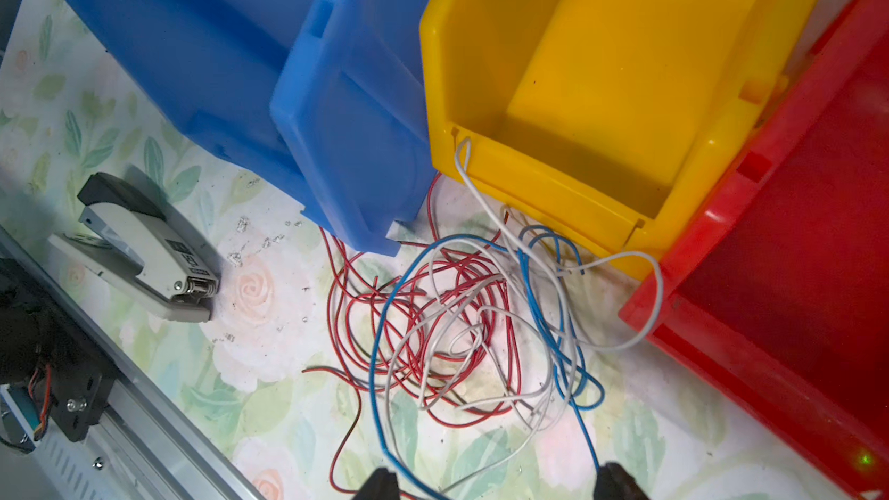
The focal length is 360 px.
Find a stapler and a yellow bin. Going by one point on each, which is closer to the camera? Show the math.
Stapler: pixel (136, 253), depth ≈ 26.1 cm
Yellow bin: pixel (604, 58), depth ≈ 19.1 cm
Compare the depths: 19.1 < 26.1
Answer: yellow bin
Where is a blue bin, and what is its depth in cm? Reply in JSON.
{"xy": [264, 40], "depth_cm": 22.2}
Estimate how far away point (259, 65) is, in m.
0.226
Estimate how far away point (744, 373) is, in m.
0.136
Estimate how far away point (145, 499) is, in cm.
28.0
